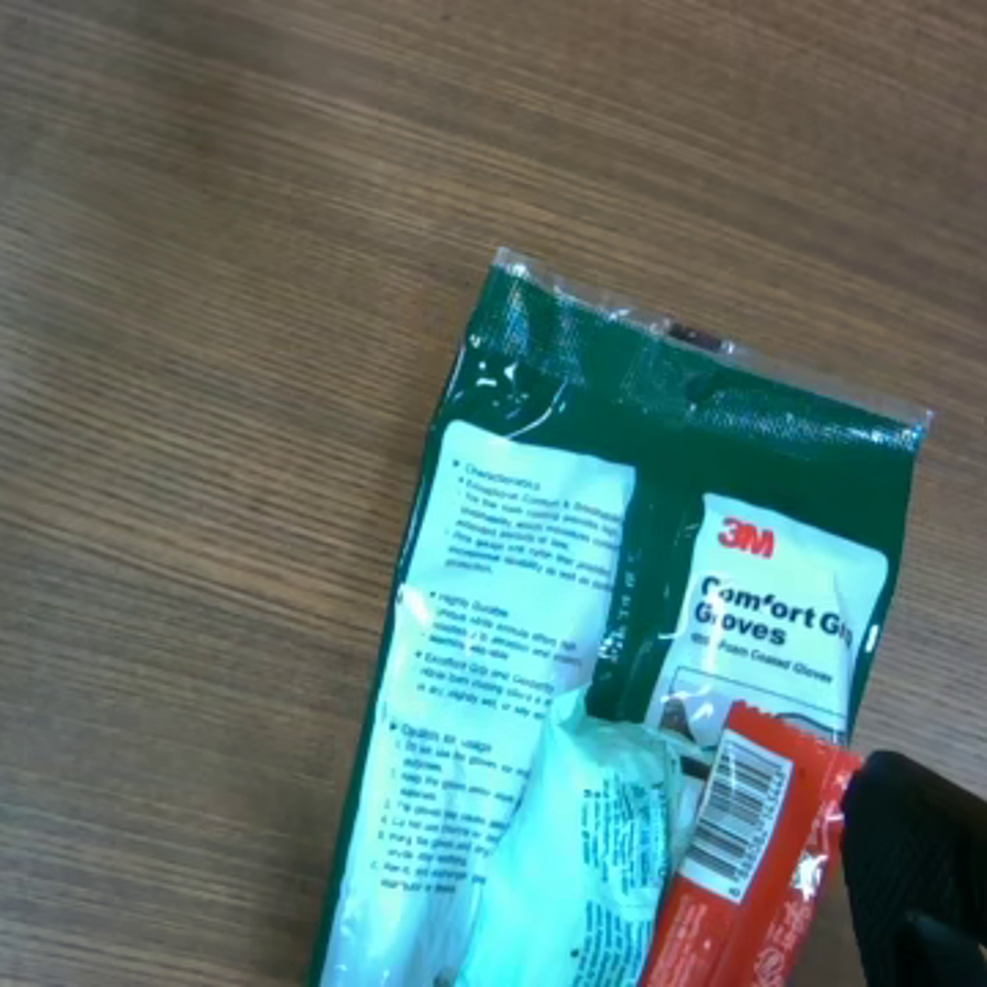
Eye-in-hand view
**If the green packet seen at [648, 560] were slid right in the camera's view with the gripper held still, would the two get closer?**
no

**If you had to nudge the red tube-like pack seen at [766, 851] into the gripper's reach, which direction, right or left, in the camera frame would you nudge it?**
left

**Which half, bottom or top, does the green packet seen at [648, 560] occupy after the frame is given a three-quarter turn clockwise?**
top

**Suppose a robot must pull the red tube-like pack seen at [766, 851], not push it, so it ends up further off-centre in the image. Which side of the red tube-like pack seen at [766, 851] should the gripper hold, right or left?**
right

